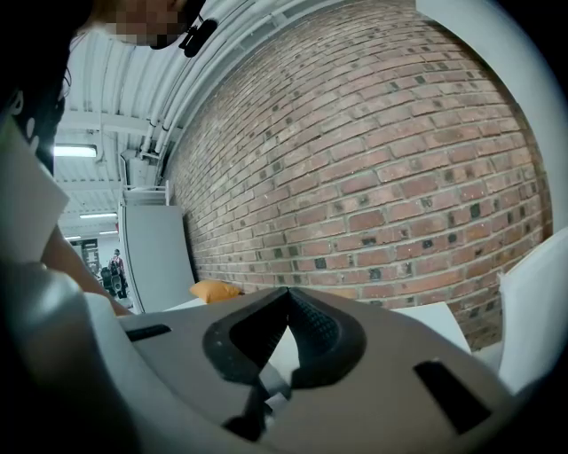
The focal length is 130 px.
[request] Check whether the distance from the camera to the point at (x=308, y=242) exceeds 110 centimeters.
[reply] nope
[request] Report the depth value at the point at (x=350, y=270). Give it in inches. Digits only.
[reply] 16.1
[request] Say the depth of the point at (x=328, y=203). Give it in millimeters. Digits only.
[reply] 434
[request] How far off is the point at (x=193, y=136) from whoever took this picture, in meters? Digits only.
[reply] 1.054
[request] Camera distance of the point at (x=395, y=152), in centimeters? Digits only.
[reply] 30.6
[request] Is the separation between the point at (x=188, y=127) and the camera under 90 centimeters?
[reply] nope
